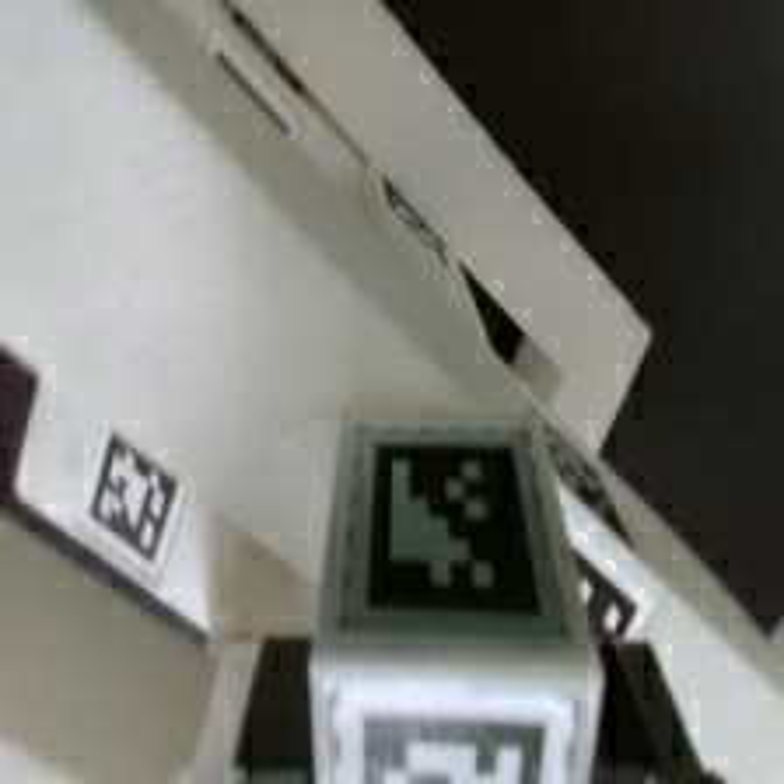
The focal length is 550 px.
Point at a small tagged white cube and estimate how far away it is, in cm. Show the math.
Pixel: (453, 645)
Opposite edges: (323, 602), (579, 602)
Size in the image = 579 − 323 = 256 px
True size ≈ 3.0 cm
Depth = focal length × true size / size in the image = 550 × 3.0 / 256 = 6.4 cm
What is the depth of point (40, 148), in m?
0.077
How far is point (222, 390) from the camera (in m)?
0.089
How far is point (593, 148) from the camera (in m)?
0.184
